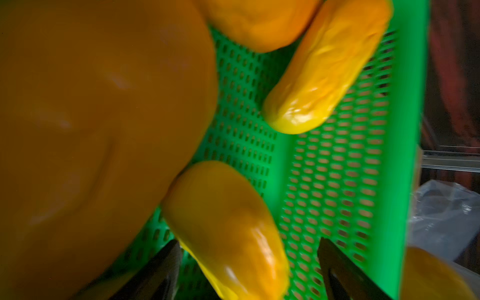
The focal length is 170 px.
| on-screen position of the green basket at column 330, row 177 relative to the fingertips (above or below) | above |
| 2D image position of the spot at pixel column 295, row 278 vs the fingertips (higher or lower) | lower |
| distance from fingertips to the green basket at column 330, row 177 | 9.6 cm |
